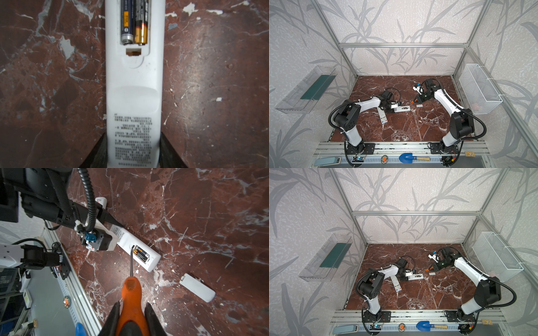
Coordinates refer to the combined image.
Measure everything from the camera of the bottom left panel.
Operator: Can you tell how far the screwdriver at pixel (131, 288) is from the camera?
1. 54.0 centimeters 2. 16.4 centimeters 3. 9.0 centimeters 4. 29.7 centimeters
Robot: 3
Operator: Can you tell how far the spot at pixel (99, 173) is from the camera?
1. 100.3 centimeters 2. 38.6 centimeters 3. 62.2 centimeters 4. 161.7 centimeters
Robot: 2
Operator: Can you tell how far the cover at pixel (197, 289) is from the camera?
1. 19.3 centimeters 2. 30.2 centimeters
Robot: 1
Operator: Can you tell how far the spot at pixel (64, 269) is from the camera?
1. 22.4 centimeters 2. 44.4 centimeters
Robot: 2
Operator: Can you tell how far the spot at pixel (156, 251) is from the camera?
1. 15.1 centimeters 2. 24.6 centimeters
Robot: 2
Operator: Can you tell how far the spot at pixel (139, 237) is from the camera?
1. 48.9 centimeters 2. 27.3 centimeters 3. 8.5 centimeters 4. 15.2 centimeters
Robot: 2
